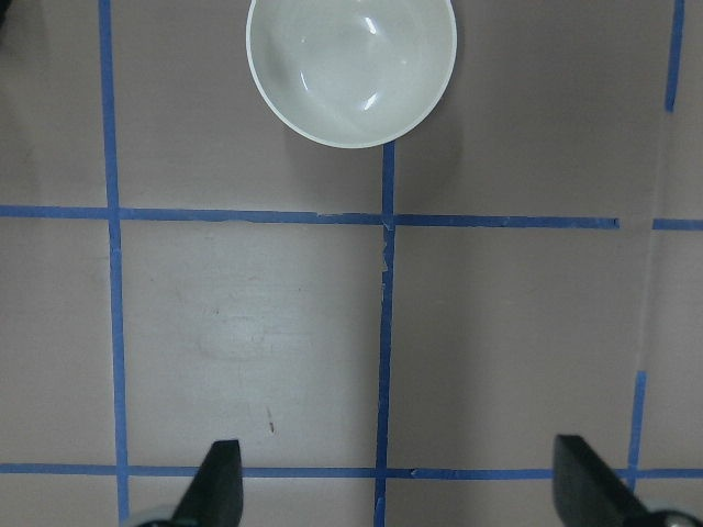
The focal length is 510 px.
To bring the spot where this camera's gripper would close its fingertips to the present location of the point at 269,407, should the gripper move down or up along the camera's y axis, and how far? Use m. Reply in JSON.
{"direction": "down", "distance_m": 0.074}

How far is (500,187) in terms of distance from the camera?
17.67 inches

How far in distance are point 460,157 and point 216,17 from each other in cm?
23.8

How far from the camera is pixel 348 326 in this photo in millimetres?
463

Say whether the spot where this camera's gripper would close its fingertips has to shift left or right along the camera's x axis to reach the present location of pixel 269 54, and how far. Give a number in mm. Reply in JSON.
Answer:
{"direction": "left", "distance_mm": 78}

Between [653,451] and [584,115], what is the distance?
32.3cm

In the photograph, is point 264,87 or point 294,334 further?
point 294,334

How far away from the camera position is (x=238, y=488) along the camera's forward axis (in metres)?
0.142

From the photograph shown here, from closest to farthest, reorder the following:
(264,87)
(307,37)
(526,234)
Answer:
(264,87) → (307,37) → (526,234)

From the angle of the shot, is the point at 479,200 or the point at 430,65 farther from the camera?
the point at 479,200

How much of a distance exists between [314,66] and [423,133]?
108 millimetres

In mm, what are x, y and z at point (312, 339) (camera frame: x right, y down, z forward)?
(-38, 68, 464)

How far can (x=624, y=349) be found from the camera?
1.548 feet

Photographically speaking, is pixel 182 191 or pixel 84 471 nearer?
pixel 182 191

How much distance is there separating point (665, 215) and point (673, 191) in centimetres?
2.2

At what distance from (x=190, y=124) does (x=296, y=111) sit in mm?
101

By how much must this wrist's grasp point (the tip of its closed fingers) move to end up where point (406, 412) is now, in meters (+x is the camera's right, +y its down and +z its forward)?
(0.037, 0.080, 0.315)

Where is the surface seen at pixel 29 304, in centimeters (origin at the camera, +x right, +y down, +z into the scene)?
(-29.0, 3.5, 45.3)

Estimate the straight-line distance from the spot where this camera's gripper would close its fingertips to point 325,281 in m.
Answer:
0.302

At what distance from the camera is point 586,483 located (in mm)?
123

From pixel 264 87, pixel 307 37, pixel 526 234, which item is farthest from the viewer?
pixel 526 234

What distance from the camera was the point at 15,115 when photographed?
1.414 ft

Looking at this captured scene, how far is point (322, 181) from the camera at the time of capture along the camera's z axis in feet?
1.462

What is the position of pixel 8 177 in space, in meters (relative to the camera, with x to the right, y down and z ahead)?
(-0.299, -0.076, 0.438)

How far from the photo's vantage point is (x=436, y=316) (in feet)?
1.521

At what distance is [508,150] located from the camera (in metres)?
0.445

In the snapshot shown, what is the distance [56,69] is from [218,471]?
429mm
